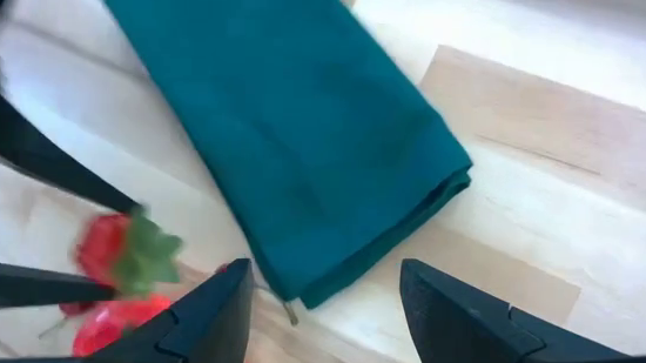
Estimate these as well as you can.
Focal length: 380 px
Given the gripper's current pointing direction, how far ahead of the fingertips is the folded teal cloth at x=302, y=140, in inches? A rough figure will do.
5
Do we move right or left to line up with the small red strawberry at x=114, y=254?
left
